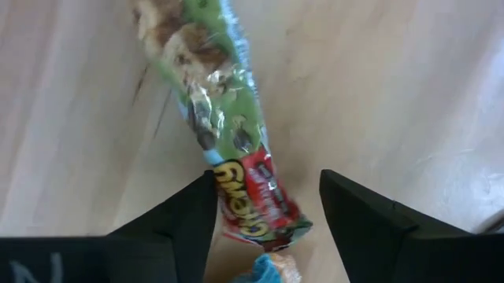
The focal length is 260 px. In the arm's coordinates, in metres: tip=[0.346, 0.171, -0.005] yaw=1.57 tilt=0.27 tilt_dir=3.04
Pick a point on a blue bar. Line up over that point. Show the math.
Blue bar: at (268, 272)
Where the gripper would land: (275, 184)
Offset right in the picture ≈ -0.004 m
Offset up in the picture ≈ -0.034 m
Picture right, in the arm's axes = (cos(yaw), sin(yaw)) = (cos(1.57), sin(1.57)) = (0.001, 1.000)
Picture up, in the arm's axes = (-sin(yaw), cos(yaw)) = (-1.000, 0.001)
Move = offset right · picture right + offset up · picture up = -0.004 · (0.001, 1.000) + (-0.034) · (-1.000, 0.001) = (0.034, -0.004) m
Goal = tip + move = (0.346, 0.171) + (0.034, -0.004) = (0.380, 0.167) m
Distance to move = √(0.034² + (-0.004)²) = 0.034 m
Lined up already (within 0.02 m)? 0.034 ≥ 0.02, so no
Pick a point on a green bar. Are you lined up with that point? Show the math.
Green bar: at (229, 134)
Where the gripper would land: (275, 184)
Offset right in the picture ≈ -0.018 m
Offset up in the picture ≈ 0.023 m
Picture right, in the arm's axes = (cos(yaw), sin(yaw)) = (cos(1.57), sin(1.57)) = (0.001, 1.000)
Picture up, in the arm's axes = (-sin(yaw), cos(yaw)) = (-1.000, 0.001)
Move = offset right · picture right + offset up · picture up = -0.018 · (0.001, 1.000) + 0.023 · (-1.000, 0.001) = (-0.023, -0.018) m
Goal = tip + move = (0.346, 0.171) + (-0.023, -0.018) = (0.323, 0.153) m
Distance to move = √((-0.023)² + (-0.018)²) = 0.029 m
Lined up (within 0.02 m)? 0.029 ≥ 0.02, so no
